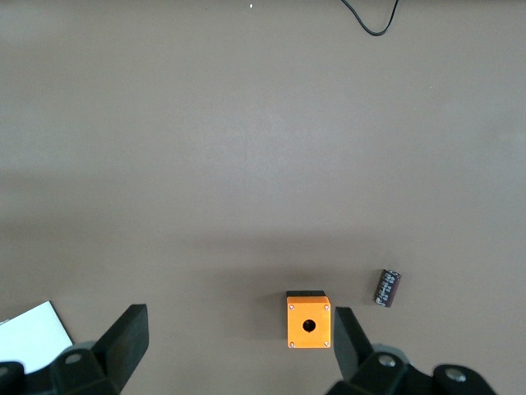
> left or right of the gripper, the orange box at pixel 307,306?
Easy: right.
> How deep is the orange box at pixel 307,306 relative to the fingertips, in the gripper's pointing direction? (Unit: centimetres)
Still 36.5 centimeters.
